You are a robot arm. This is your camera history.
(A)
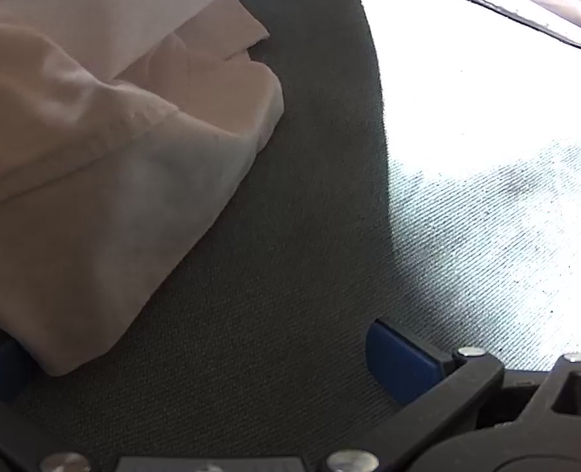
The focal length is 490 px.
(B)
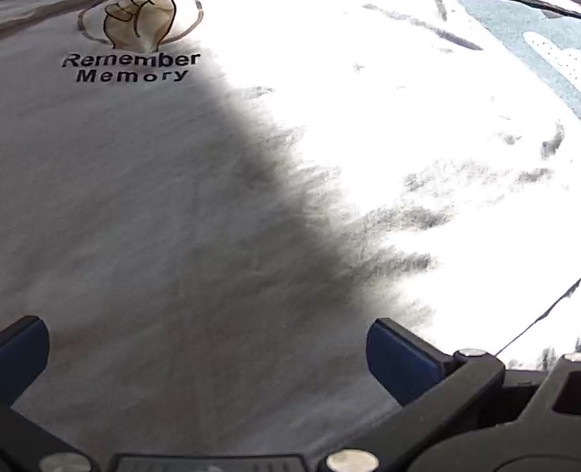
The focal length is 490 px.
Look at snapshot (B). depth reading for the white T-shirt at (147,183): 20.0 cm
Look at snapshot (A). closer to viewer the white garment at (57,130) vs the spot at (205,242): The white garment at (57,130)
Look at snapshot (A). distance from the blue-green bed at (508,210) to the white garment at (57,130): 18.0 cm
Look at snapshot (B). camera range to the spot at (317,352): 17.5 cm
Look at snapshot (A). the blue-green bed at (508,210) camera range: 19.9 cm
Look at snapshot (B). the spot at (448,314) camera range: 19.4 cm
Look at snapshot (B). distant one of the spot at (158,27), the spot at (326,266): The spot at (158,27)
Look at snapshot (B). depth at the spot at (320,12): 29.4 cm
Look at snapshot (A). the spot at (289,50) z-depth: 23.2 cm
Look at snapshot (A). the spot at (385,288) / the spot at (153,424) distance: 9.0 cm
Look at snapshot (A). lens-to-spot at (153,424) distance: 12.9 cm
